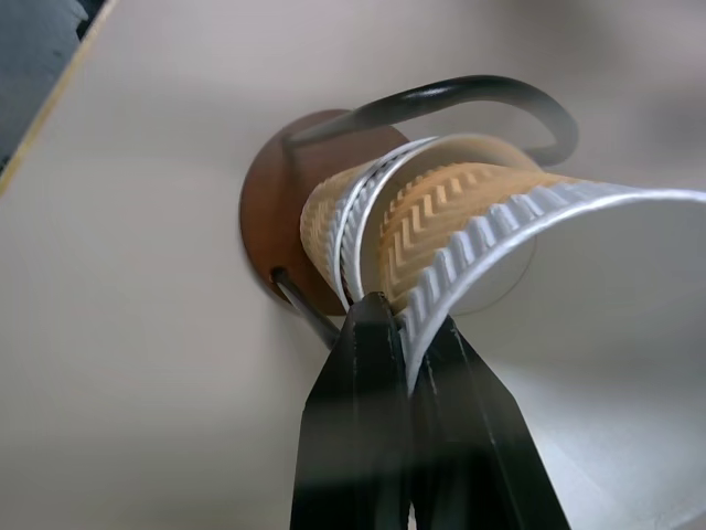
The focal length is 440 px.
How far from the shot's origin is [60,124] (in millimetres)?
193

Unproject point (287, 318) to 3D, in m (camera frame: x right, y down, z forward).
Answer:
(-0.032, 0.028, 0.233)

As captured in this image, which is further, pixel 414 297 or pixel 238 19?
pixel 238 19

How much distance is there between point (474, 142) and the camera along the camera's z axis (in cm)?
13.5

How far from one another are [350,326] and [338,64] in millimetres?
195

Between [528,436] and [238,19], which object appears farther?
[238,19]

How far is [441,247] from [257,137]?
0.165m

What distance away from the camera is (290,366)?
0.780 ft

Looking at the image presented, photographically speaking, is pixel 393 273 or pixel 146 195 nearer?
pixel 393 273

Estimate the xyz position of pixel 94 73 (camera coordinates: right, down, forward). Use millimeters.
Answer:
(-115, -87, 196)

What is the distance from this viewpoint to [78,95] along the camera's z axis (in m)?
0.195

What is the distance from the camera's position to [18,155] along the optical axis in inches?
7.48

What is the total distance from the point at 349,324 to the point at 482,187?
0.154 ft

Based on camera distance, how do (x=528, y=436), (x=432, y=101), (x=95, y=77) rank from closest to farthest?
1. (x=528, y=436)
2. (x=432, y=101)
3. (x=95, y=77)

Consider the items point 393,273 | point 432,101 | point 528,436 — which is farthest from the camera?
point 432,101

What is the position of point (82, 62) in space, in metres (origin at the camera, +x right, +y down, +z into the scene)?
(-0.120, -0.092, 0.194)

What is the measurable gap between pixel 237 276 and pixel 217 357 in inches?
1.70

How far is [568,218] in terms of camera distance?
66mm

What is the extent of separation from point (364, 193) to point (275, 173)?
10.3 centimetres

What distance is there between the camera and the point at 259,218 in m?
0.218

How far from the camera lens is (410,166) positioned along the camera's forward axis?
0.130 meters

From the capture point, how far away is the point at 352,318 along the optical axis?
78mm

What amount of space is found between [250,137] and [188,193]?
0.042 metres
